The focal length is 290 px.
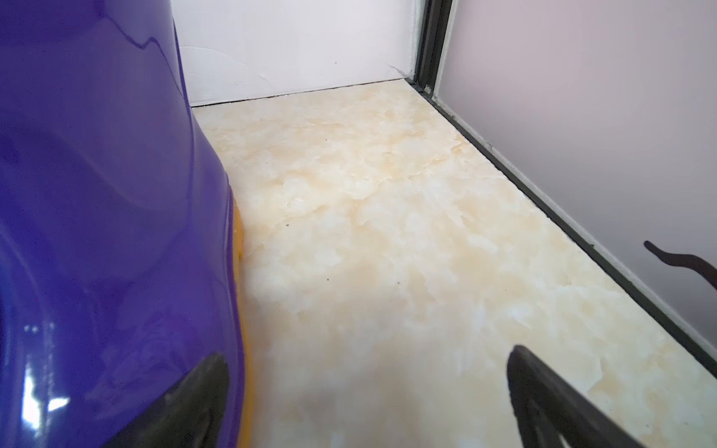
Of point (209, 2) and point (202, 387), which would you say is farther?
point (209, 2)

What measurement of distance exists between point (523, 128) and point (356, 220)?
25.8 cm

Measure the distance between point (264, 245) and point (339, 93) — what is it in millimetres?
278

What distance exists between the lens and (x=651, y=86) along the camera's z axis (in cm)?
22.3

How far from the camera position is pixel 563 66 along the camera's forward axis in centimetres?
28.5

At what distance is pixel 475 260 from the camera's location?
23.4cm

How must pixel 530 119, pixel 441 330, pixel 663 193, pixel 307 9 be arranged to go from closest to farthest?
pixel 441 330
pixel 663 193
pixel 530 119
pixel 307 9

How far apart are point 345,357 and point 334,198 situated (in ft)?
0.456

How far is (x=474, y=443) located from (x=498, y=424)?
0.017 m

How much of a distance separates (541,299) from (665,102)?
0.184m

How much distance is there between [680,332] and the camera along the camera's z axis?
0.243 m

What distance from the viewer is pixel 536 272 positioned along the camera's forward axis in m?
0.227

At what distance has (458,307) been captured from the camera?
208mm

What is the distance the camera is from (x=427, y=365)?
183mm

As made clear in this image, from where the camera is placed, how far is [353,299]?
21.1cm

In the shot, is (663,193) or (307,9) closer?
(663,193)

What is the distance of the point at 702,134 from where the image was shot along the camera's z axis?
203mm

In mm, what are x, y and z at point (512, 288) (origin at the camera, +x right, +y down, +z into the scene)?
(118, 46, 218)

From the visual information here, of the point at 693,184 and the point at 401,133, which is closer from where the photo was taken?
the point at 693,184

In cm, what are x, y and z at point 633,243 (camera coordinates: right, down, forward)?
(26.6, 1.7, 26.7)

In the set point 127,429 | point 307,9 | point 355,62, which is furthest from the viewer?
point 355,62

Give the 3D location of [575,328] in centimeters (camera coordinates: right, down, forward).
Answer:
(15.2, 6.8, 19.8)

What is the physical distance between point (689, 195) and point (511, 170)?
0.177 metres
